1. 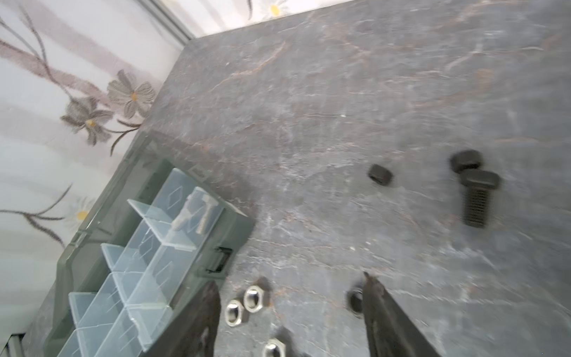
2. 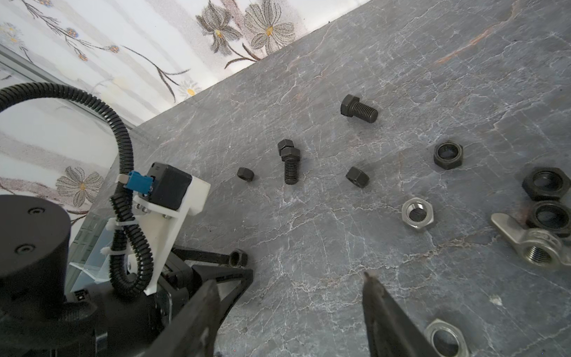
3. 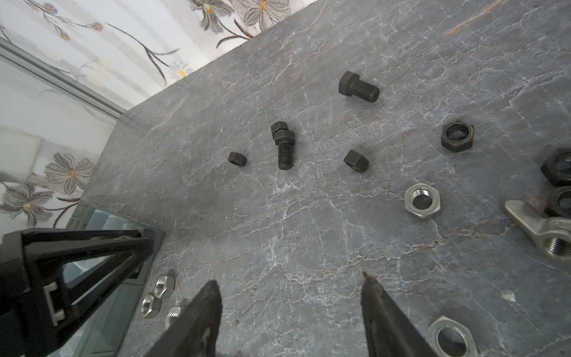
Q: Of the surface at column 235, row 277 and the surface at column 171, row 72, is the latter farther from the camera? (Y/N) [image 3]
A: Y
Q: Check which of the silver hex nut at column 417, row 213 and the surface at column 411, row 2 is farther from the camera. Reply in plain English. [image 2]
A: Comparing the silver hex nut at column 417, row 213 with the surface at column 411, row 2, the object at greater depth is the surface at column 411, row 2.
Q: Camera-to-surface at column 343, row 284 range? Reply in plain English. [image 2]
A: The camera sees the surface at column 343, row 284 at a depth of 9 inches.
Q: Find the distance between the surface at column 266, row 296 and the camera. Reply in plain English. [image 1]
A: The surface at column 266, row 296 sits 10 inches from the camera.
